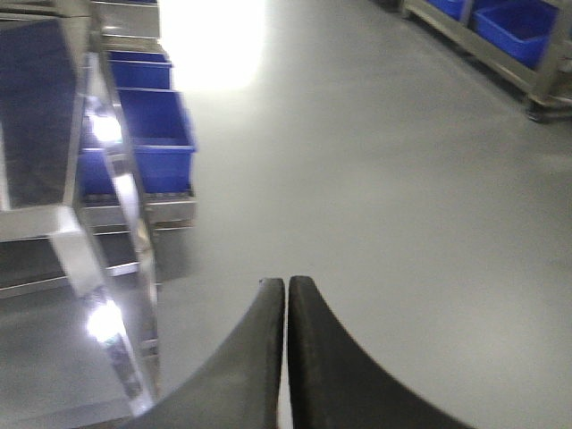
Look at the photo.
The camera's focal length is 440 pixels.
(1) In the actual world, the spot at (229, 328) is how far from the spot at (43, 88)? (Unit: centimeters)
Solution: 81
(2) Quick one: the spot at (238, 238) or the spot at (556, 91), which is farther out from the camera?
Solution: spot at (556, 91)
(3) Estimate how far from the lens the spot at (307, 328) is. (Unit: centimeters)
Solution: 9
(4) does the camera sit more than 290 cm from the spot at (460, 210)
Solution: no
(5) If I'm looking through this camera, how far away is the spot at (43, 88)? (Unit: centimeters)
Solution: 68
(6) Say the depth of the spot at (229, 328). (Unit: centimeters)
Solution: 125
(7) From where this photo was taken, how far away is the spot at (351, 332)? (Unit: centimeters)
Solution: 126
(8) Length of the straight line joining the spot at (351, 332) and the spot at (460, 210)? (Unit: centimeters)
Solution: 71
